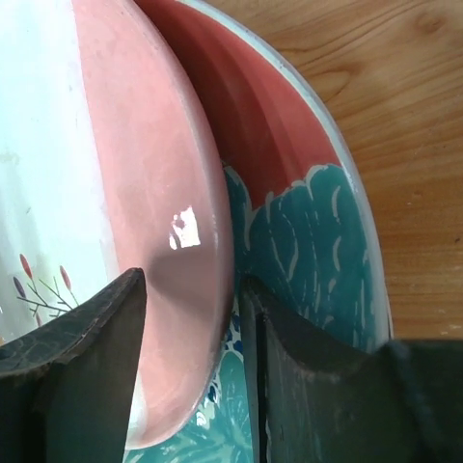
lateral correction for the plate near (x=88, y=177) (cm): left: 4.3
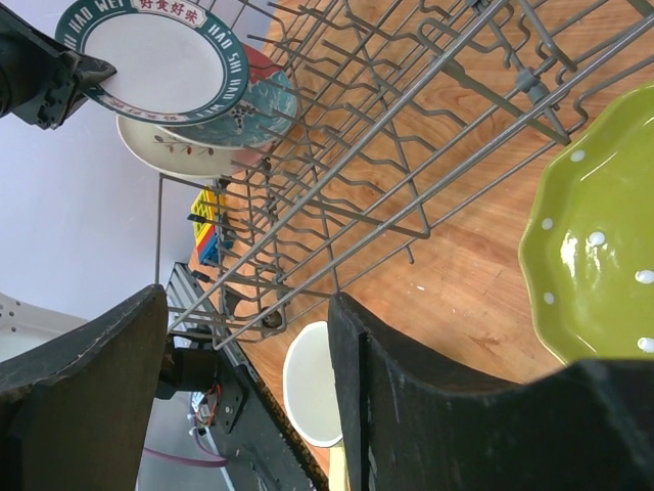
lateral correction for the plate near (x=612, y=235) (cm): right: 19.9
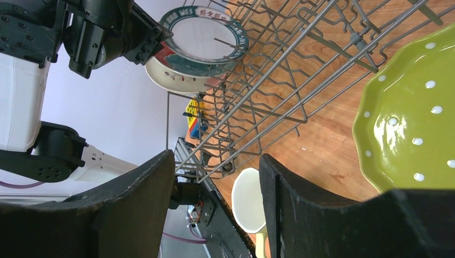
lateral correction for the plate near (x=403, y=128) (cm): right: 19.2
